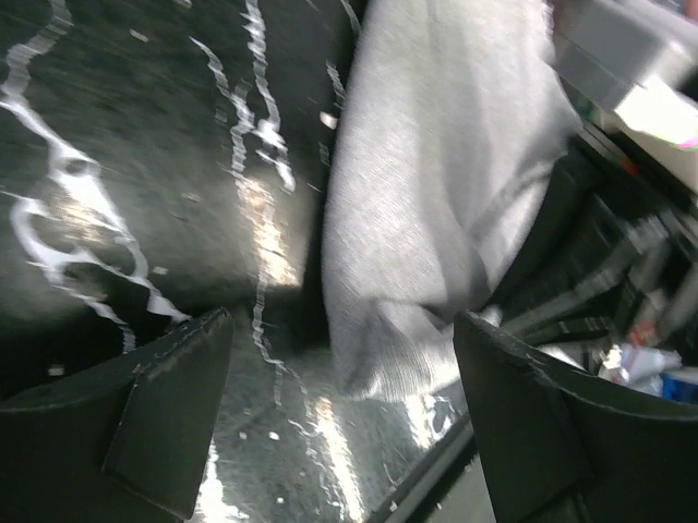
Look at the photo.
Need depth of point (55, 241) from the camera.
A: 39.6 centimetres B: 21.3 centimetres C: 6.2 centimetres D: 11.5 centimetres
D
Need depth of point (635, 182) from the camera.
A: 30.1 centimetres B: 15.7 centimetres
B
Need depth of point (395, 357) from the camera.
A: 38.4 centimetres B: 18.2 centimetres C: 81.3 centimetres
B
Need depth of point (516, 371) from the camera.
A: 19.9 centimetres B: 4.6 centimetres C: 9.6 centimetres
C
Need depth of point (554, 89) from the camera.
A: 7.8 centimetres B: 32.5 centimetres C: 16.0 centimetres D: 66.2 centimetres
B
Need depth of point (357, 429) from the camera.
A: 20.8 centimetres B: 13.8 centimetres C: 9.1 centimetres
A
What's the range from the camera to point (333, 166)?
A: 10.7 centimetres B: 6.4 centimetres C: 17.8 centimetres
C
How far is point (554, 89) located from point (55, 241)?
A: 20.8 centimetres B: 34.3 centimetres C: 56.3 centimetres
B
